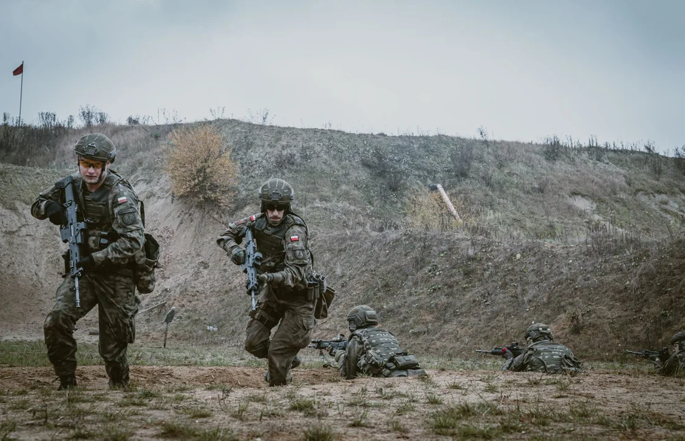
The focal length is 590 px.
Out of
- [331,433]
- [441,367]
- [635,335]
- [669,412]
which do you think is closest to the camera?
[331,433]

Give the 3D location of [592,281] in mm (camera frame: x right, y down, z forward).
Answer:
(7029, 1714, 16625)

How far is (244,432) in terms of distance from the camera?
164 inches

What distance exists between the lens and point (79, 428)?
13.4 ft

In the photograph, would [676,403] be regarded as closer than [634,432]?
No

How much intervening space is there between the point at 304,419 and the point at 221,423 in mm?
673

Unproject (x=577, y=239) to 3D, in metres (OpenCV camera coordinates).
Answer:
(7.83, 0.64, 19.69)

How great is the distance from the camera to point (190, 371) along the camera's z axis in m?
9.04

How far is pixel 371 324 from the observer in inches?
357

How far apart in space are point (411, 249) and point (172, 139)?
1516 centimetres

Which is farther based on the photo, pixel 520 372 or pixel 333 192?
pixel 333 192

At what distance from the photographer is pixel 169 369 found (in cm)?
912

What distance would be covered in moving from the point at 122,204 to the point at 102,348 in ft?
5.27

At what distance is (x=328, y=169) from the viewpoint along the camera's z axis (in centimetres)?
3462

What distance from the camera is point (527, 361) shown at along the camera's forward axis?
9227 millimetres

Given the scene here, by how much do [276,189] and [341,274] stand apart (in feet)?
51.7

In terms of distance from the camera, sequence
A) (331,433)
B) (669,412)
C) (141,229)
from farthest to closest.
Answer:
1. (141,229)
2. (669,412)
3. (331,433)

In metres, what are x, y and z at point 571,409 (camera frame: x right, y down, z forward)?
(1.95, 1.61, 5.04)

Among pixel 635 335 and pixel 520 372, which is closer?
pixel 520 372

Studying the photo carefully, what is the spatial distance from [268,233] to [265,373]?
255 cm

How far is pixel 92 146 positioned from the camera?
263 inches

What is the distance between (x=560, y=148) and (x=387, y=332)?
3919 cm

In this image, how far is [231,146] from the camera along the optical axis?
36031 millimetres
